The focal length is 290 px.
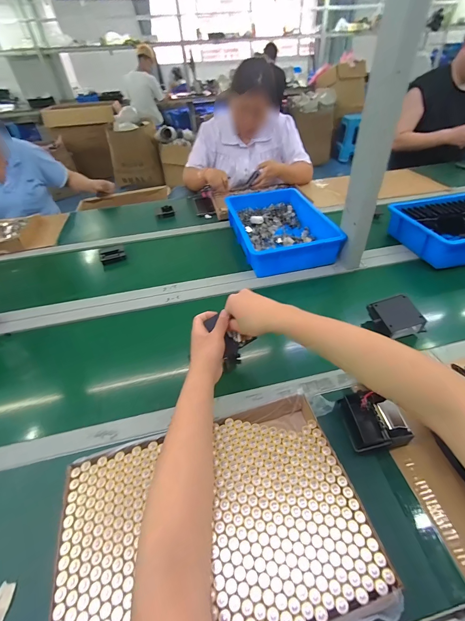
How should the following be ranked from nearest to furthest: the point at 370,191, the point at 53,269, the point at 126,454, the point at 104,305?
the point at 126,454
the point at 370,191
the point at 104,305
the point at 53,269

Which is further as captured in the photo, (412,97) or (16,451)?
(412,97)

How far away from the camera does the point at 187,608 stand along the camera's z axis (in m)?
0.28

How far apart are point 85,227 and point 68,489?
4.026ft

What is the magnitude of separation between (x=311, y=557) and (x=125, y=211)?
1.60m

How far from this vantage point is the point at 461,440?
311mm

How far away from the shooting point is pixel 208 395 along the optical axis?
1.538 ft

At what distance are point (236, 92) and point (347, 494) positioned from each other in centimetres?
146.4

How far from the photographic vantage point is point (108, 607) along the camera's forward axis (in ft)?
1.09

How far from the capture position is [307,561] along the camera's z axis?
348 millimetres

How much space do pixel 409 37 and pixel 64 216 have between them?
131.5 centimetres

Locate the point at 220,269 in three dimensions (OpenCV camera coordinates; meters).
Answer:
(-0.046, -0.164, 1.158)

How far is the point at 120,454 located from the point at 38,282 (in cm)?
102.9

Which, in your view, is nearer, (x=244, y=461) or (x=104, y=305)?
(x=244, y=461)

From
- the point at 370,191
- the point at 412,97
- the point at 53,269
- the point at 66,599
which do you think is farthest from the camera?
the point at 412,97

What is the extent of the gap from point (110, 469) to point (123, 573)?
0.12 metres

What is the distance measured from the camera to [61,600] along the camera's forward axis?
339 mm

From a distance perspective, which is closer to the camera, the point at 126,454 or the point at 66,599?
the point at 66,599

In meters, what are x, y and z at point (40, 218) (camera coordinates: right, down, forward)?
(-0.797, -0.384, 1.222)

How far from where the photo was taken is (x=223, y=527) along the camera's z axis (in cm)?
37.7

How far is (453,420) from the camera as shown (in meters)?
0.32

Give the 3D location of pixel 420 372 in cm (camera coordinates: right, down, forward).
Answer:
(22.2, 7.2, 34.2)

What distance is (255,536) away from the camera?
369 mm
